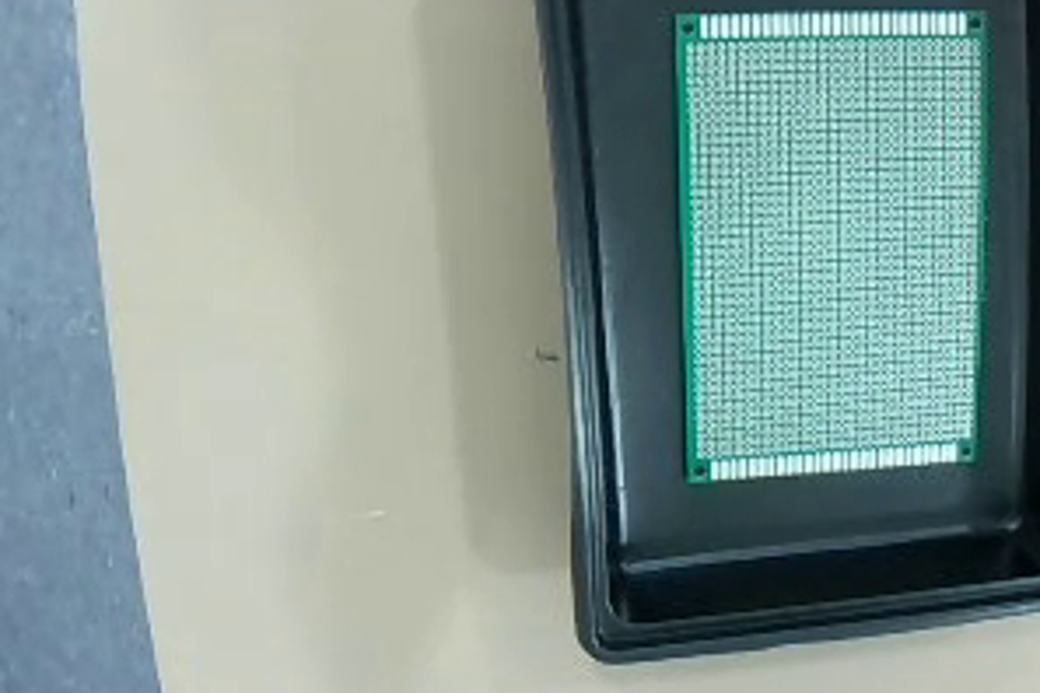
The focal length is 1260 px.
Looking through the camera, the laid BCB at column 838, row 250 is about 312 mm away.
The longest visible dimension of the laid BCB at column 838, row 250 is 119 mm.
